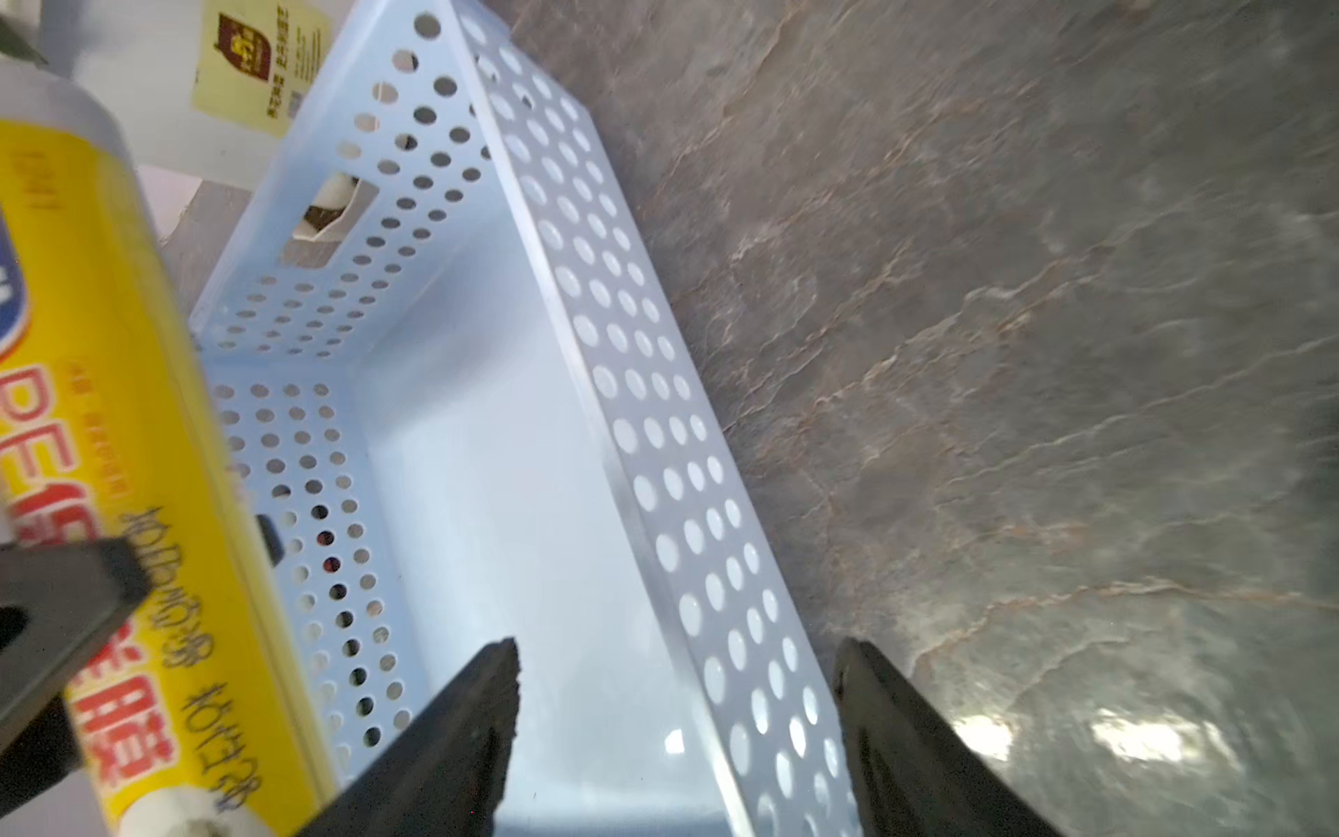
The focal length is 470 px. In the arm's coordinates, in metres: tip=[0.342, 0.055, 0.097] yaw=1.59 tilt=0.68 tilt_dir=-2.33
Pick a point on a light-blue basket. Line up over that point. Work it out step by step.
Light-blue basket: at (653, 448)
Spot straight below the gripper: (712, 638)
Error right in the picture ≈ -0.022 m
Error up in the picture ≈ 0.040 m
Picture right, in the arm's axes = (cos(yaw), sin(yaw)) = (cos(1.59), sin(1.59)) = (-0.019, 1.000)
Picture up, in the arm's axes = (-sin(yaw), cos(yaw)) = (-1.000, -0.019)
Move = error right × picture right + error up × picture up = -0.022 × (-0.019, 1.000) + 0.040 × (-1.000, -0.019) = (-0.040, -0.023) m
Target = tip + move = (0.342, 0.055) + (-0.040, -0.023) = (0.302, 0.032) m
Distance to move = √((-0.040)² + (-0.023)²) = 0.046 m
Lined up before the move (within 0.02 m)? 0.046 ≥ 0.02, so no
